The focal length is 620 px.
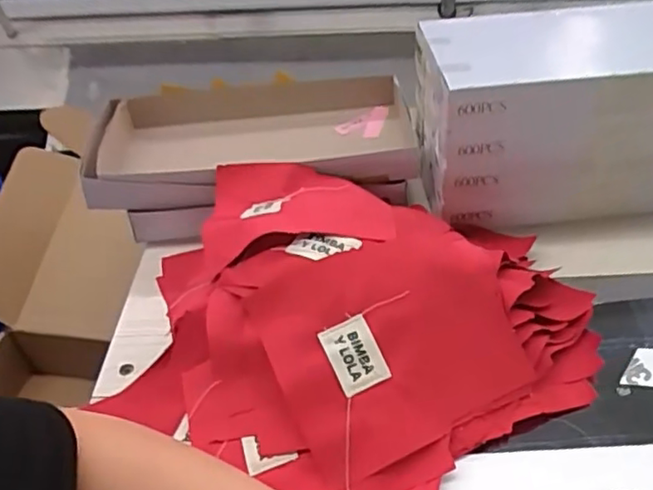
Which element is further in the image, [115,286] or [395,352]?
[115,286]

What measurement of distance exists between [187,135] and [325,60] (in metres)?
0.478

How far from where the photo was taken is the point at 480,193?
59.7 cm

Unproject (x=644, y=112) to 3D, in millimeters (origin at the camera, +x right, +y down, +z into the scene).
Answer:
(281, -117, 540)

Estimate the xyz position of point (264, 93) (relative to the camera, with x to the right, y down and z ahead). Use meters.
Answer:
(-0.069, -0.172, 0.731)

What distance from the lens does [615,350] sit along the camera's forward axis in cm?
46.7

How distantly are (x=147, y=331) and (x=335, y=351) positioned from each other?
20.4 centimetres

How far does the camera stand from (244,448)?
0.424 m

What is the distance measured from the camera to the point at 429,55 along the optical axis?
62.3 centimetres

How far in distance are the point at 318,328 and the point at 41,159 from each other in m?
0.588

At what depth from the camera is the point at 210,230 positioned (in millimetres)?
549

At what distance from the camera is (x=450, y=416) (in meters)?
0.415

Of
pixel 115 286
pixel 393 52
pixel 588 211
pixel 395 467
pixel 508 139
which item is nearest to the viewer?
pixel 395 467

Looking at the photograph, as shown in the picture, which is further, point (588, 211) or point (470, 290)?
point (588, 211)

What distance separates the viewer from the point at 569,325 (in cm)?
47.7

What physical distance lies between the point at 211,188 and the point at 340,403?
27.8 centimetres

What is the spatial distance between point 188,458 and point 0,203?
0.615 m

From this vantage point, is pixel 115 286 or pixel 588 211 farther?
pixel 115 286

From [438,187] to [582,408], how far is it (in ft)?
0.849

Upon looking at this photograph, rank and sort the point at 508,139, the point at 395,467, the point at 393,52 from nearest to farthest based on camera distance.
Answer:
1. the point at 395,467
2. the point at 508,139
3. the point at 393,52

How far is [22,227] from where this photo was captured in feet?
2.749

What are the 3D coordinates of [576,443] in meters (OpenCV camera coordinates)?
(0.174, 0.138, 0.414)

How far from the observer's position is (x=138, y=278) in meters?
0.600
